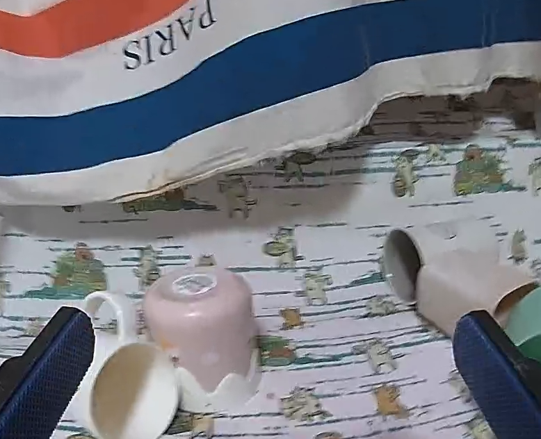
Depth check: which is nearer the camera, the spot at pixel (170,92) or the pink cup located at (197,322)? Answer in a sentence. The nearer one is the pink cup located at (197,322).
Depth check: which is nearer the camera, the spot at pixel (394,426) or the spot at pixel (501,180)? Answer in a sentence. The nearer one is the spot at pixel (394,426).
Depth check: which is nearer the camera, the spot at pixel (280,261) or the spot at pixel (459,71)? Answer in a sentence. The nearer one is the spot at pixel (459,71).
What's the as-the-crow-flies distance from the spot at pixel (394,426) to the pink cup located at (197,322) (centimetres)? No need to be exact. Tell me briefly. roughly 16 cm
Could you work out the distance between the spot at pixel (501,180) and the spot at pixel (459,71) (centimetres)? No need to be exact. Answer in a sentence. It's about 17 cm.
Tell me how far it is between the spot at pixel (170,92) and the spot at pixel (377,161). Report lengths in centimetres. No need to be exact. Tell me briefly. Looks like 24 cm.
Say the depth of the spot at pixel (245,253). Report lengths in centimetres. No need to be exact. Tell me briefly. 49 cm, roughly.
